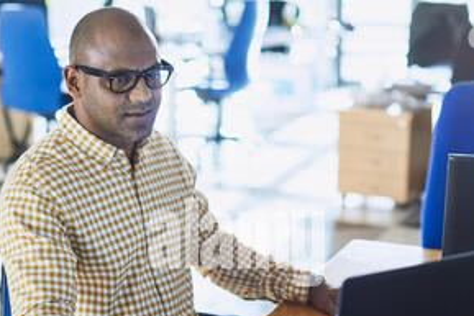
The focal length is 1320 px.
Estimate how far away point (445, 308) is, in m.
1.920
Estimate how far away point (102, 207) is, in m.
2.438
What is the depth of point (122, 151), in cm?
250.7
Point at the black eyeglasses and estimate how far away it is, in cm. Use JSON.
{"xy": [132, 77], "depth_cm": 241.4}
